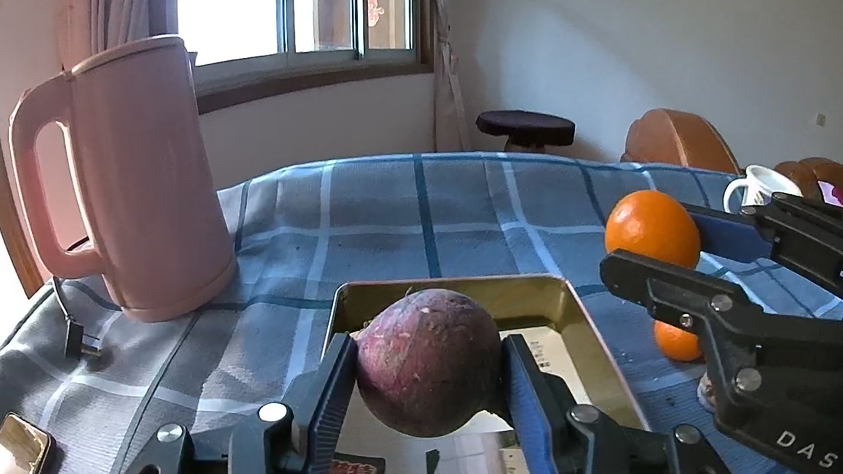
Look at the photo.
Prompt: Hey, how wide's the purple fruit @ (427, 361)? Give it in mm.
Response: Somewhere near 46 millimeters.

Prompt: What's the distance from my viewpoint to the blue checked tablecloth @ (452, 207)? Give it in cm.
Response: Approximately 38 centimeters.

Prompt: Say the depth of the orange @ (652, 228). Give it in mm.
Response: Approximately 106 millimeters.

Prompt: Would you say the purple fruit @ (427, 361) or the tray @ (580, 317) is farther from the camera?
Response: The tray, by depth.

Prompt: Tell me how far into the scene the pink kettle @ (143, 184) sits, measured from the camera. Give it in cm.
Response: It's 21 centimeters away.

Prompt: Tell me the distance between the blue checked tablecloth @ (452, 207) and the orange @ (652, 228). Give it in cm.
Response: Around 28 centimeters.

